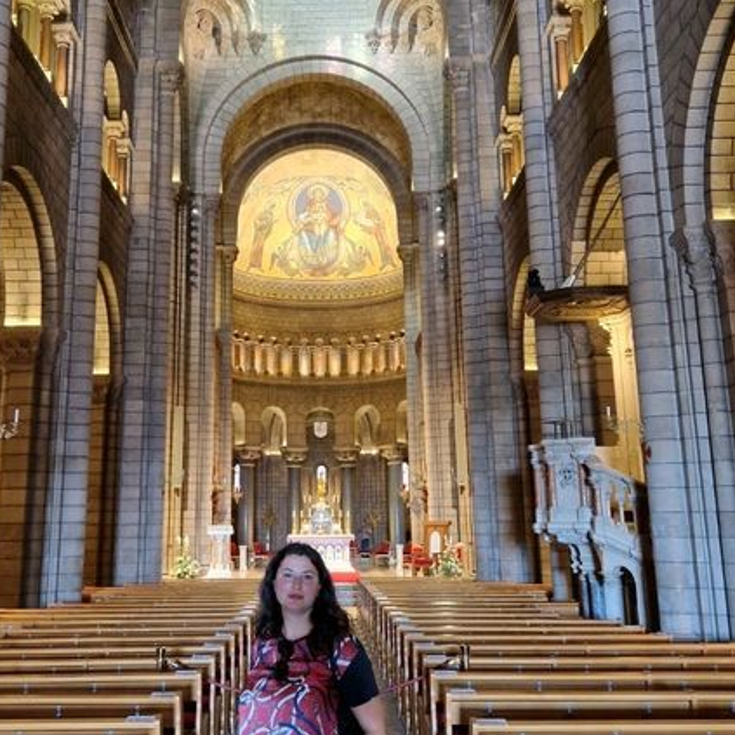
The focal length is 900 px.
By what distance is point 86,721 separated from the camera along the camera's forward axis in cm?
455

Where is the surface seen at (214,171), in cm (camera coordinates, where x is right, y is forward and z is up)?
(-555, 3212, 713)

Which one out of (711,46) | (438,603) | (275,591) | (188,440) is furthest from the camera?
(188,440)

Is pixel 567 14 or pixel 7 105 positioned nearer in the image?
pixel 7 105

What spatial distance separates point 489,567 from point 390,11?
21113 mm

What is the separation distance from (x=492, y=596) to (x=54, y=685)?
358 inches

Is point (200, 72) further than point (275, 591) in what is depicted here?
Yes

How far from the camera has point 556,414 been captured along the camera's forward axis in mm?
16120

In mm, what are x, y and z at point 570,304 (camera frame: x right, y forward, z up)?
(2954, 13307, 926)

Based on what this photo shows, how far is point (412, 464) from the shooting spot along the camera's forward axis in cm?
3437

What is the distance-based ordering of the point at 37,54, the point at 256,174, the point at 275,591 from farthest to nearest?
1. the point at 256,174
2. the point at 37,54
3. the point at 275,591

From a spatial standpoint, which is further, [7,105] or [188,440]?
[188,440]

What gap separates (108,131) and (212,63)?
14.4m

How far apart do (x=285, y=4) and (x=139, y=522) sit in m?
21.3

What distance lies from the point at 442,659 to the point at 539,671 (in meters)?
0.92

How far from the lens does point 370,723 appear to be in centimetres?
310

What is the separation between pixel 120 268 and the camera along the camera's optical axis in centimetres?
1977

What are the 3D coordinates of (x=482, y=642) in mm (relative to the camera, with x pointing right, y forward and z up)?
(994, 8165, -2389)

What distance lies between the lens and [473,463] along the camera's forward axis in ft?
69.2

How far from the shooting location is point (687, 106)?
1036cm

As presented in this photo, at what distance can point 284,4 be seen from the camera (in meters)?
32.8

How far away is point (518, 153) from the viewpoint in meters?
19.9

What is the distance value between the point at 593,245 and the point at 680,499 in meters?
6.36
